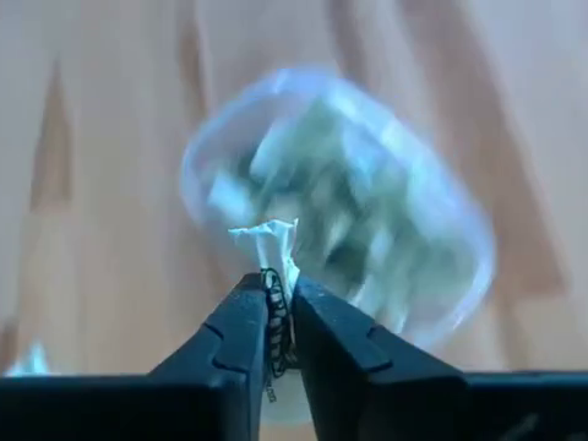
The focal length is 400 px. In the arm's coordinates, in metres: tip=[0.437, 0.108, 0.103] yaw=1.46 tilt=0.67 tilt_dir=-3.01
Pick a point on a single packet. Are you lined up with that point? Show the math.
Single packet: pixel (270, 245)
Going straight down, the gripper lands at: (300, 312)
Error right in the picture ≈ -0.001 m
Error up in the picture ≈ 0.010 m
Picture right, in the arm's axes = (cos(yaw), sin(yaw)) = (cos(1.46), sin(1.46)) = (0.111, 0.994)
Picture up, in the arm's axes = (-sin(yaw), cos(yaw)) = (-0.994, 0.111)
Move = error right × picture right + error up × picture up = -0.001 × (0.111, 0.994) + 0.010 × (-0.994, 0.111) = (-0.010, 0.000) m
Target = tip + move = (0.437, 0.108) + (-0.010, 0.000) = (0.427, 0.108) m
Length of the move = √((-0.010)² + 0.000²) = 0.010 m
Lined up (within 0.02 m)? 0.010 < 0.02, so yes
